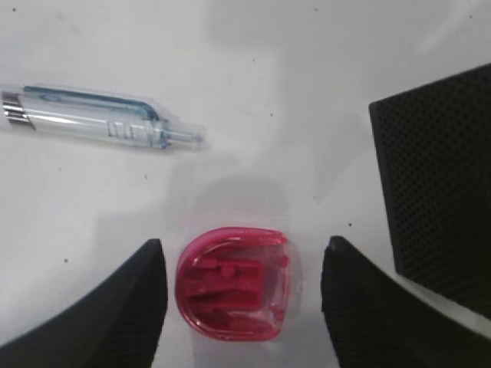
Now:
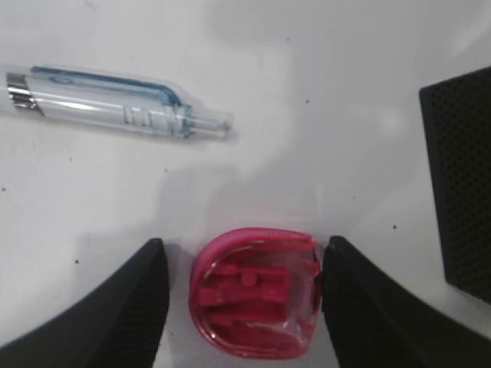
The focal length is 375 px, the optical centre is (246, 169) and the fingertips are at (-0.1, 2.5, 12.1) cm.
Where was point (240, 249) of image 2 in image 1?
[219, 246]
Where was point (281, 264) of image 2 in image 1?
[256, 258]
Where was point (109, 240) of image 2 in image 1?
[95, 241]
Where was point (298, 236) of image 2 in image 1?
[271, 233]
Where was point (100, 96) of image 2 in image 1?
[86, 113]
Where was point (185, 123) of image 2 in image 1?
[162, 135]
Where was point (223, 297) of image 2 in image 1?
[205, 288]
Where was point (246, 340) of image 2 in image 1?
[226, 325]
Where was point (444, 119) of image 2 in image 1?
[389, 131]
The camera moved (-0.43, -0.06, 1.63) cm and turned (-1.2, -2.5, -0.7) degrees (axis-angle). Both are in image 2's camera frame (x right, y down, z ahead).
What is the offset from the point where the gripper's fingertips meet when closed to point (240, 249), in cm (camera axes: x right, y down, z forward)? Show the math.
In image 1: (219, 246)
Lens distortion: small
With the camera's turn undone = (219, 246) rotated by (1.2, 2.5, 0.7) degrees = (235, 237)
Parallax in y = 237 - 249 = -12 px
Pixels from centre = 237 - 169 = 68 px
Depth = (focal length * move down - pixels from centre * move ahead) / parallax = (375 * (-0.06) - 68 * 1.63) / (-12) = (-22.5 - 110.84) / (-12) = -133.34 / (-12) = 11.1 cm
Right of the camera = (x - centre x) * depth / focal length = (240 - 246) * 11.1 / 375 = -0.2 cm
Down from the camera = (y - centre y) * depth / focal length = (249 - 169) * 11.1 / 375 = 2.4 cm
Offset = (right, down, depth) - fingertips = (-0.2, 2.4, 11.1) - (-0.1, 2.5, 12.1) = (-0.1, -0.1, -1.0) cm
Between the fingers? yes
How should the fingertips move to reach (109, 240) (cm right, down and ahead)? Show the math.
In image 1: (95, 241)
Lens distortion: small
With the camera's turn undone = (95, 241) rotated by (1.2, 2.5, 0.7) degrees = (113, 230)
Parallax in y = 230 - 240 = -10 px
Pixels from centre = 230 - 169 = 61 px
Depth = (focal length * move down - pixels from centre * move ahead) / parallax = (375 * (-0.06) - 61 * 1.63) / (-10) = (-22.5 - 99.43) / (-10) = -121.93 / (-10) = 12.2 cm
Right of the camera = (x - centre x) * depth / focal length = (109 - 246) * 12.2 / 375 = -4.5 cm
Down from the camera = (y - centre y) * depth / focal length = (240 - 169) * 12.2 / 375 = 2.3 cm
Offset = (right, down, depth) - fingertips = (-4.5, 2.3, 12.2) - (-0.1, 2.5, 12.1) = (-4.4, -0.2, 0.1) cm
Between the fingers? maybe
